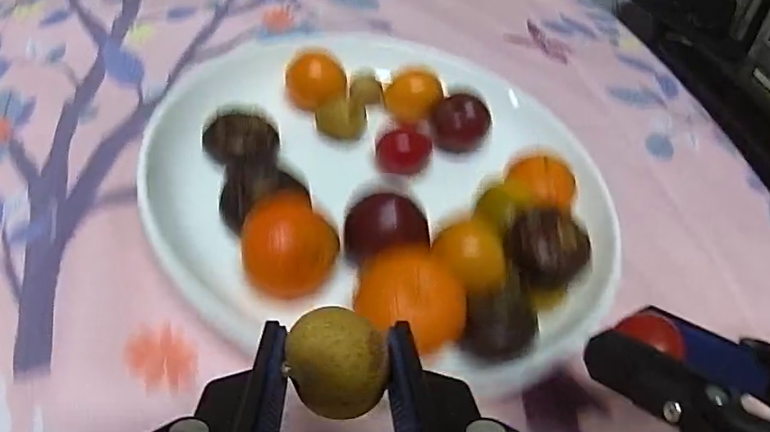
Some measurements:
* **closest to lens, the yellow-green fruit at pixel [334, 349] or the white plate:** the yellow-green fruit
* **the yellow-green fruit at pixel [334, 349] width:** 2.2 cm
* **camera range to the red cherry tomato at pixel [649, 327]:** 13.9 cm
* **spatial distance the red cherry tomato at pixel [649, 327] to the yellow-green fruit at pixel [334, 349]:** 10.8 cm
